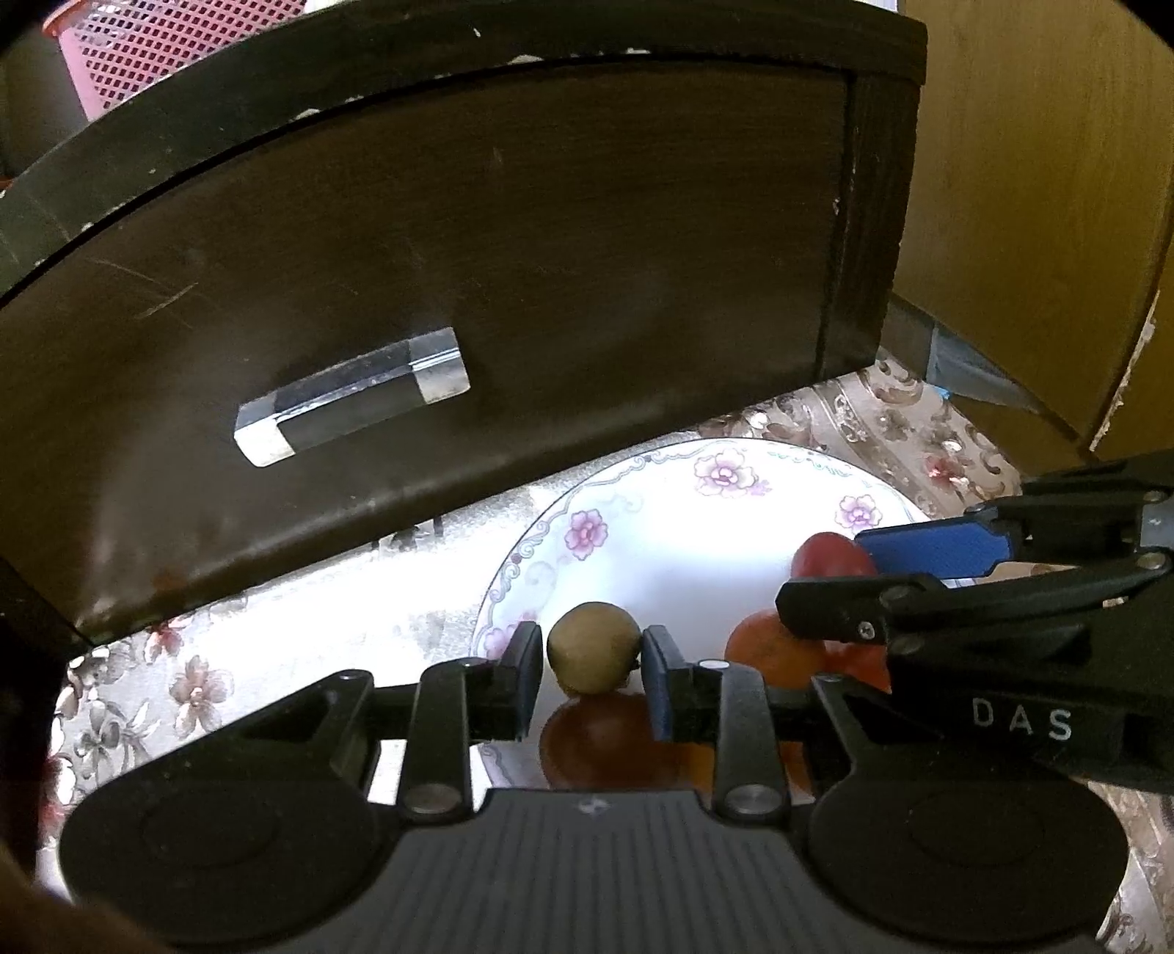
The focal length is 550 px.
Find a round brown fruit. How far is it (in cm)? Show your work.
Position in the image: (593, 646)
Edges: (594, 602), (594, 695)
Span in pixels = 695 − 602 = 93 px
Real span ≈ 2.6 cm
Depth = focal length × real span / span in pixels = 550 × 2.6 / 93 = 15.4 cm
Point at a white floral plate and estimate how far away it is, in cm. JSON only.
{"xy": [660, 505], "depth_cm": 22.3}
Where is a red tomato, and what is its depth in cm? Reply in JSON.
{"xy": [833, 553], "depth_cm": 15.8}
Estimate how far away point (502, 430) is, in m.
0.233
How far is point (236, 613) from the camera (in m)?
0.221
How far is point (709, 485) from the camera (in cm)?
22.2
